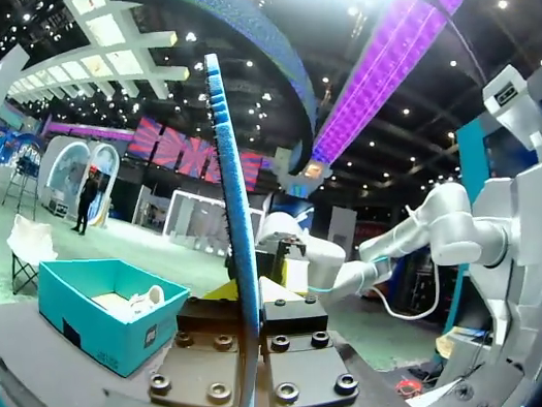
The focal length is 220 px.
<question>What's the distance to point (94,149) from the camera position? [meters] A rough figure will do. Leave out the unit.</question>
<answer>4.5</answer>
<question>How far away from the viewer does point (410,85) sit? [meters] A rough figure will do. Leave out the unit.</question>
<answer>3.9</answer>
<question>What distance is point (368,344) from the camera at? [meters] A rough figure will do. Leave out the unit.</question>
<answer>2.2</answer>
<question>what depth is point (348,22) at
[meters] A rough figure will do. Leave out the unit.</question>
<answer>3.1</answer>
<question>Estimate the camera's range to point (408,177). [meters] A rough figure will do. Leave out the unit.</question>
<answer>6.8</answer>
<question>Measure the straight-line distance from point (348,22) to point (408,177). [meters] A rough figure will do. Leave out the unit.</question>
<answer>5.7</answer>
